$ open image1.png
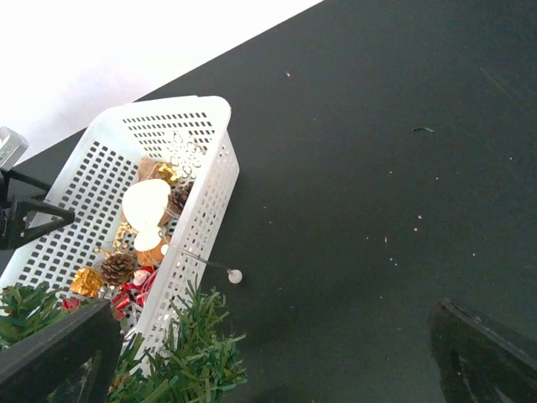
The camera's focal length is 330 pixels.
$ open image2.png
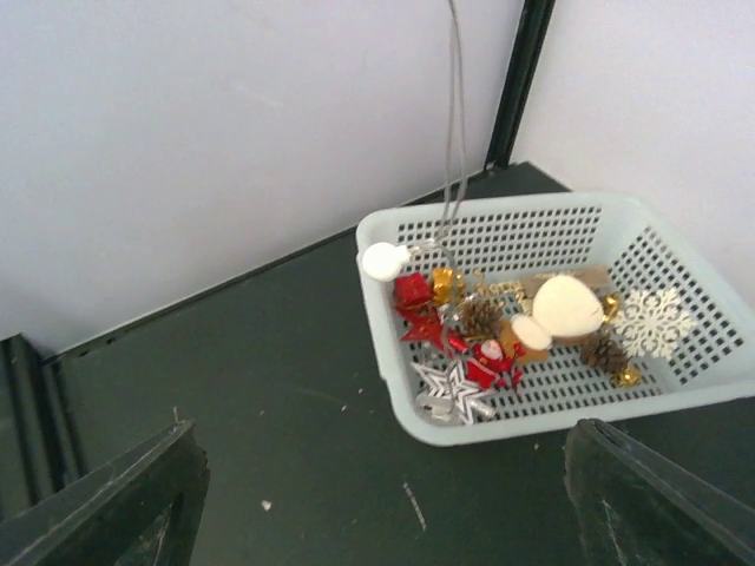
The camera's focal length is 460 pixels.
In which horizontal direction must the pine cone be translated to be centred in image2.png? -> left
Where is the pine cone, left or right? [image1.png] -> left
